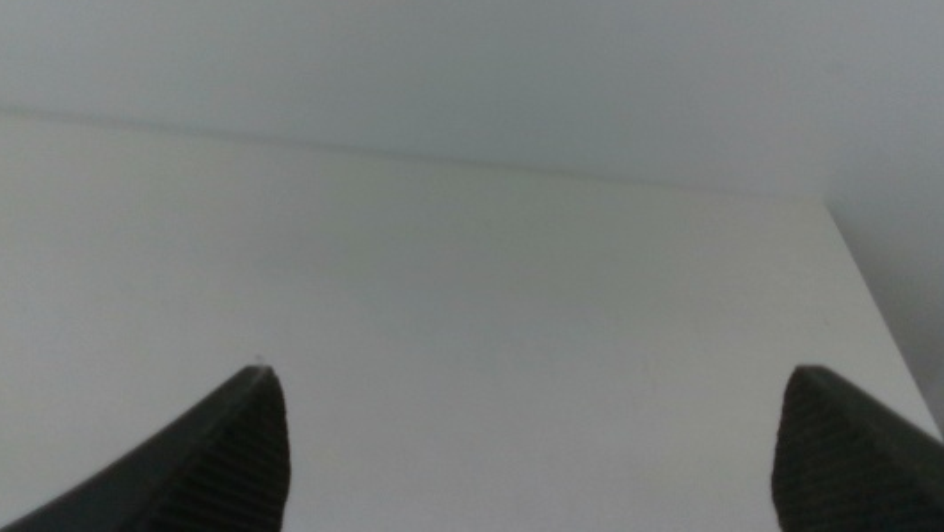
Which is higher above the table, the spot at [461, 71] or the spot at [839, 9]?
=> the spot at [839, 9]
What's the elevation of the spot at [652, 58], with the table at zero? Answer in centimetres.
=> 9.9 cm
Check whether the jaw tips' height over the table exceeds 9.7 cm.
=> yes
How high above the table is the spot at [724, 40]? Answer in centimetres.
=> 11.9 cm
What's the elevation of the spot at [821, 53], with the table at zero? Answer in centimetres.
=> 11.9 cm
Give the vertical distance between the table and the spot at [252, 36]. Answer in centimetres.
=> 7.1 cm
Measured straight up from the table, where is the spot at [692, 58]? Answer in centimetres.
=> 10.3 cm
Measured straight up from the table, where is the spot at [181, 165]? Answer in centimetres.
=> 0.0 cm
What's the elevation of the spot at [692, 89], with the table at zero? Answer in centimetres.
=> 7.9 cm
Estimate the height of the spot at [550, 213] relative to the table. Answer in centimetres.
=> 0.0 cm
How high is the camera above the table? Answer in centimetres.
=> 28.0 cm
